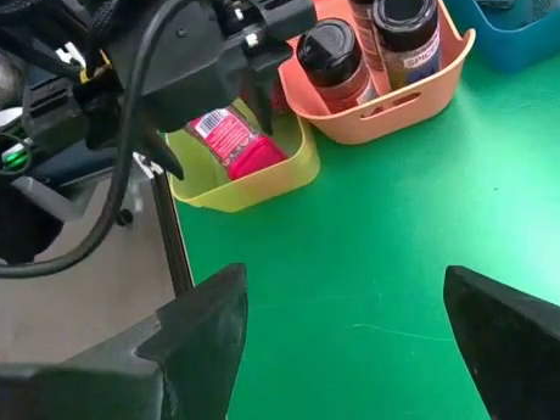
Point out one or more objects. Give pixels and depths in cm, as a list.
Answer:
- orange tray [404,107]: 30.5 cm

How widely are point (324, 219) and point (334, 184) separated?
0.034 metres

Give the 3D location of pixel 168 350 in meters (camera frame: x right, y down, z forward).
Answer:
(-0.017, 0.022, 0.062)

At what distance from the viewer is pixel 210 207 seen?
1.215 feet

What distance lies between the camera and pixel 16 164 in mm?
538

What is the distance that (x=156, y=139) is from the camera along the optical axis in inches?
10.84

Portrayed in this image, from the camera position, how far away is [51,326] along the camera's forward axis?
1548mm

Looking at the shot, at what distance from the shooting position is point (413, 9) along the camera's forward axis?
0.256m

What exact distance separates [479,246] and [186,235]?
27.6cm

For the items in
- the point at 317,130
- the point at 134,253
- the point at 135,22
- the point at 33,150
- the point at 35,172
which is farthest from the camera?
the point at 134,253

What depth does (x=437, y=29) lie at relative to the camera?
267mm

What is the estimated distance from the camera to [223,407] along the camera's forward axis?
8.6 centimetres

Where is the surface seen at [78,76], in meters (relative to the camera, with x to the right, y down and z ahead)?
(-0.115, -0.077, 0.236)

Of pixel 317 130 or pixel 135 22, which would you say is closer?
pixel 135 22

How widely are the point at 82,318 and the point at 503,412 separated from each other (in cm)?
165.6

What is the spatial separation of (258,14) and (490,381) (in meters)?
0.226

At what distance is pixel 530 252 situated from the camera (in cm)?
28.2

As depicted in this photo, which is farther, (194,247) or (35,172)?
(35,172)
